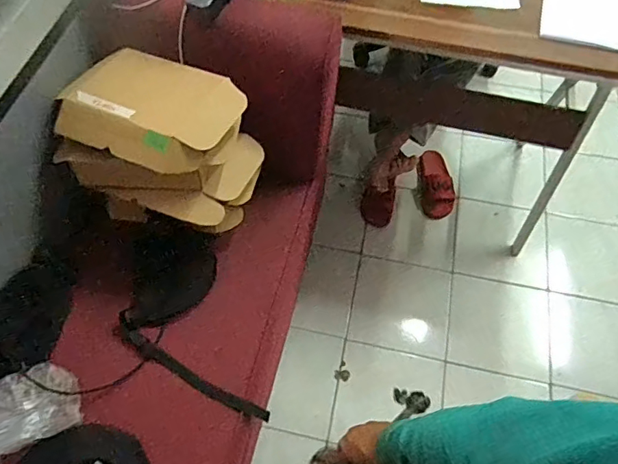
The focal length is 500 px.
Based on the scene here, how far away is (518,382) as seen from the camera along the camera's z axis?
1450 millimetres

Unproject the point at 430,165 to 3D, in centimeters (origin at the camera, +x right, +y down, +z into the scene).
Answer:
(41.1, -22.4, 172.6)

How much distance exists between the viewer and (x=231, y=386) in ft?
3.657

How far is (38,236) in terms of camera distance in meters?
0.997

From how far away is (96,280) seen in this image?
3.425 ft

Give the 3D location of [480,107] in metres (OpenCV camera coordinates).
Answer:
(0.527, -0.383, 1.576)

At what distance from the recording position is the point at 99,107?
3.064ft

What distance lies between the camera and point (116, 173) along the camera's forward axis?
39.87 inches

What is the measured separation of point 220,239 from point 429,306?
0.798 meters

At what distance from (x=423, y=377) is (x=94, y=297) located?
3.141 ft

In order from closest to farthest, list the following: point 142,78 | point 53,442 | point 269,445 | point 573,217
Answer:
point 53,442
point 142,78
point 269,445
point 573,217

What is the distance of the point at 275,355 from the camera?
4.002 feet

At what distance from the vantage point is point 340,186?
1.707 metres

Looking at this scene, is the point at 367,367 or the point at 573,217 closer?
the point at 367,367

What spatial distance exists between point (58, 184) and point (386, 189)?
0.977m

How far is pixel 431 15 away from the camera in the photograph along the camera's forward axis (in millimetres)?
1170

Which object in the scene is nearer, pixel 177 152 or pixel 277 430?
pixel 177 152

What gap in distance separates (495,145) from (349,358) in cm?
85.5

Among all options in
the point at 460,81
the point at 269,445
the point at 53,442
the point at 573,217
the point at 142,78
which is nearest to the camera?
the point at 53,442

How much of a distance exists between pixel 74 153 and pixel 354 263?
0.982 metres

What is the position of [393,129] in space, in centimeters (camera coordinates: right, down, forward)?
(27.5, -33.6, 166.0)

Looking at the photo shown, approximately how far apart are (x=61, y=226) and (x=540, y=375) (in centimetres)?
132.1

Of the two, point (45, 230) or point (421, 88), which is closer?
point (45, 230)
